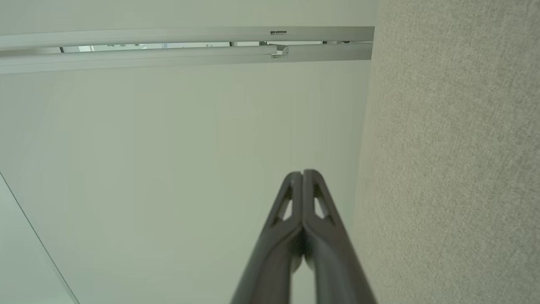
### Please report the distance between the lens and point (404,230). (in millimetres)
289 millimetres

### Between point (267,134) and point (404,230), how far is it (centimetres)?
55.3 centimetres

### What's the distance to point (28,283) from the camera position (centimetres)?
105.0 centimetres

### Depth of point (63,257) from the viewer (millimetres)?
1002 millimetres

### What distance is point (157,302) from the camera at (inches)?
43.9 inches

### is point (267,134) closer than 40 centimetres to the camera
no

